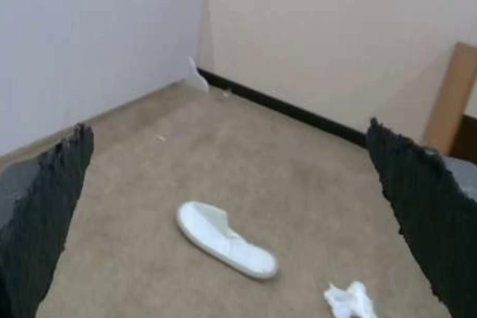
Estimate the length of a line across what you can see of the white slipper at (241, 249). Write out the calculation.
True size ≈ 26.1 cm
Edges: (179, 206), (275, 273)
Size in pixels = √((275 − 179)² + (273 − 206)²) = 117 px
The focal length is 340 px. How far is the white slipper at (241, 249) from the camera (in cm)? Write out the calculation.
Depth = focal length × true size ÷ size in pixels = 340 × 26.1 ÷ 117 = 75.8 cm
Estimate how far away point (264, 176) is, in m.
1.138
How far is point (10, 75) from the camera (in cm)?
84.1
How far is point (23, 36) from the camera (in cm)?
85.0
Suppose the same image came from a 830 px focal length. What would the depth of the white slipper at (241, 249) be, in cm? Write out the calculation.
Depth = focal length × true size ÷ size in pixels = 830 × 26.1 ÷ 117 = 185.2 cm
